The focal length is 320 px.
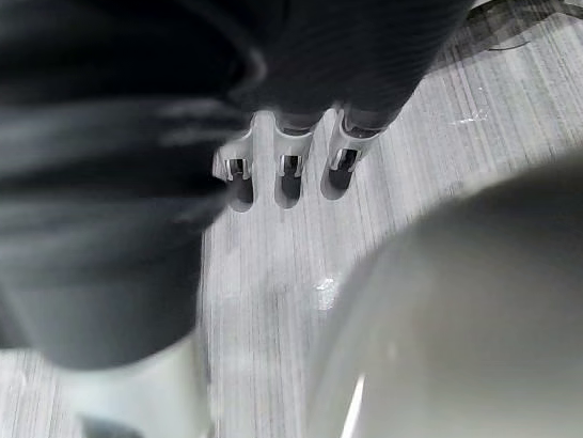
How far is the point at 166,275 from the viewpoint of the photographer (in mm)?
59

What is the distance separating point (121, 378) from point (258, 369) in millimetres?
561

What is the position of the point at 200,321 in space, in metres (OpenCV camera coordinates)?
(-0.184, 0.205, 0.635)

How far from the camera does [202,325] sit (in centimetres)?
63.1

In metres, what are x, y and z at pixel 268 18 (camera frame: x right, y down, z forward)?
(-0.004, -0.031, 0.050)

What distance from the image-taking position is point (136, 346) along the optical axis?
2.36 inches

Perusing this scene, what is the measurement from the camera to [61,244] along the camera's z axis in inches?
1.91

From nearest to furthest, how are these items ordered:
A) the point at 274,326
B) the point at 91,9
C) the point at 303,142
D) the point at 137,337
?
the point at 91,9
the point at 137,337
the point at 303,142
the point at 274,326

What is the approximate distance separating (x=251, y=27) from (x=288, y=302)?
57.8 centimetres

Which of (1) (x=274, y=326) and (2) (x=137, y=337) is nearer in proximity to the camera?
(2) (x=137, y=337)

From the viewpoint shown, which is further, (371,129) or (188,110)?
(371,129)

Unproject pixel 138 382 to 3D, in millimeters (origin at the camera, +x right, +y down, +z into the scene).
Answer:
(-31, 33, 62)

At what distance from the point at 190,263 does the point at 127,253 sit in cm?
1.3

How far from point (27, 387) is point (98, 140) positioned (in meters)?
0.977

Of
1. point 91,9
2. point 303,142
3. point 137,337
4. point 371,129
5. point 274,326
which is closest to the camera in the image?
point 91,9

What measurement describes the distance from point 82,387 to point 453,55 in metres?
0.808

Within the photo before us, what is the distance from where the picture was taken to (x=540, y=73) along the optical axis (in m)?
0.616

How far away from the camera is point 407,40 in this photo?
0.061 metres

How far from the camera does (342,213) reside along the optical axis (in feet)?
2.058

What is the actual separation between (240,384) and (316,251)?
27.4cm

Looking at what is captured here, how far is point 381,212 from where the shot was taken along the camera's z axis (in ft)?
1.990

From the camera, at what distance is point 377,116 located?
9.5cm

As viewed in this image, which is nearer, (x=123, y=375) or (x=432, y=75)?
(x=123, y=375)
